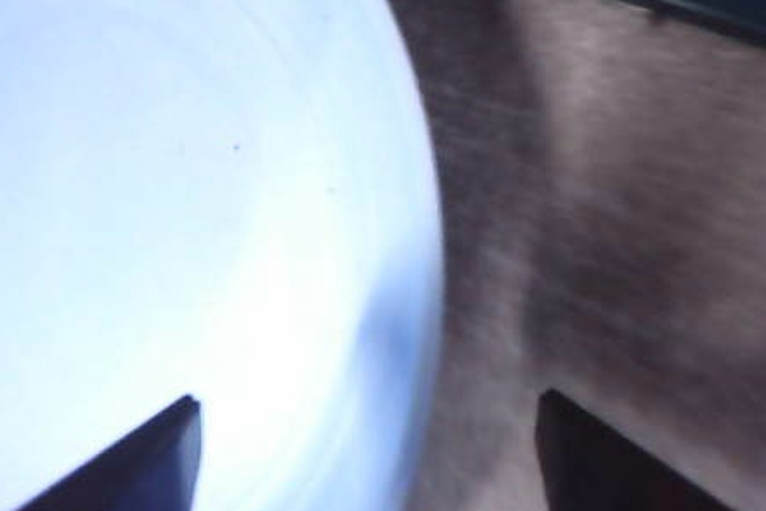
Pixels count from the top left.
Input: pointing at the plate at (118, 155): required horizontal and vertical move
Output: 5.5 cm left and 2.6 cm up
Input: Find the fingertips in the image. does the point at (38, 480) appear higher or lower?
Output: lower
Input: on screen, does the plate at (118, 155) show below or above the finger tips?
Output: above
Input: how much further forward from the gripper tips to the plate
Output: about 6.1 cm
